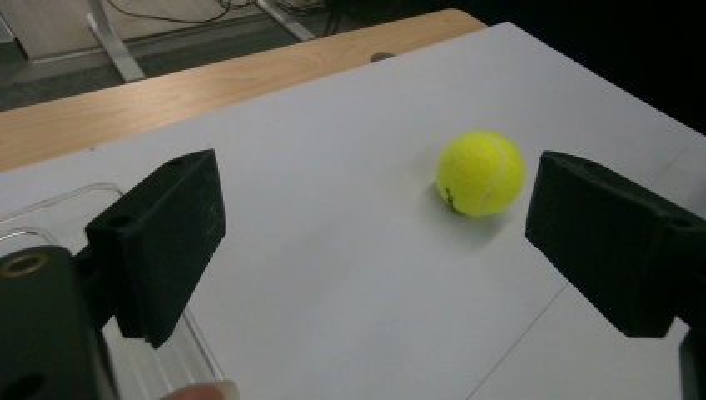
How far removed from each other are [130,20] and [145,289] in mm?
2034

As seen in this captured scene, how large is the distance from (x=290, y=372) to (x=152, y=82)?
1.072ft

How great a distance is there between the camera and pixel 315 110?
352mm

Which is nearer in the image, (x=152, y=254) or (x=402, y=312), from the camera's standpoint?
(x=152, y=254)

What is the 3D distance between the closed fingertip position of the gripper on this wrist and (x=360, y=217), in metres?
0.171

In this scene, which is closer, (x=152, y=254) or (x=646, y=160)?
(x=152, y=254)

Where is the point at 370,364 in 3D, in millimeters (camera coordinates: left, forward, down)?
(-10, 210, 96)

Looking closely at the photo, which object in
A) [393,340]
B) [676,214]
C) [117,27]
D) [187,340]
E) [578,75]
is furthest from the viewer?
[117,27]

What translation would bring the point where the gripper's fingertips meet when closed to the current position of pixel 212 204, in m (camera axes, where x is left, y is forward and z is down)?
(0.040, -0.016, 0.006)

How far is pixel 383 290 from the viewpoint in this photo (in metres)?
0.241

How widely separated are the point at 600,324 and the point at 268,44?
1788 mm

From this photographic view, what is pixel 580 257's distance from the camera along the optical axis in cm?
7.9

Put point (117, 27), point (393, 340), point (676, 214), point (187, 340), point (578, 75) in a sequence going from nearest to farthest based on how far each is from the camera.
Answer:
point (676, 214), point (187, 340), point (393, 340), point (578, 75), point (117, 27)

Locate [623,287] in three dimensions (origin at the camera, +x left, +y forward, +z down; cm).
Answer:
(-5.2, 6.9, 1.7)

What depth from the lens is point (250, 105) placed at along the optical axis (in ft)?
1.119

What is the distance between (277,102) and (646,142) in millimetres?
431

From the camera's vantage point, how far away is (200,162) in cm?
8.7

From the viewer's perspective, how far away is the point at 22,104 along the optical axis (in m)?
1.207

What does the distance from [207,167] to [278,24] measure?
6.613ft

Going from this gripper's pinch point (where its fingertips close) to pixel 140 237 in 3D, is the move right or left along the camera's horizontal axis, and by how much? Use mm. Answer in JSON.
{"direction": "left", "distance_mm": 42}

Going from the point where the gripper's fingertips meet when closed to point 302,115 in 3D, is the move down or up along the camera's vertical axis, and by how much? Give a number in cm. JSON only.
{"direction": "up", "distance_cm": 7.5}

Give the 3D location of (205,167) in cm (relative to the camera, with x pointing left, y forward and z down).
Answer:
(3.6, 8.8, -0.8)

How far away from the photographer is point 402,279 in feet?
0.818

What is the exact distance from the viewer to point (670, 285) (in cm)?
6.4

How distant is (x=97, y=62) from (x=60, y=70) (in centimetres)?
12.6

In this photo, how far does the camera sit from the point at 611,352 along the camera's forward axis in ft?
0.800

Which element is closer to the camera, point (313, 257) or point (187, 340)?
point (187, 340)
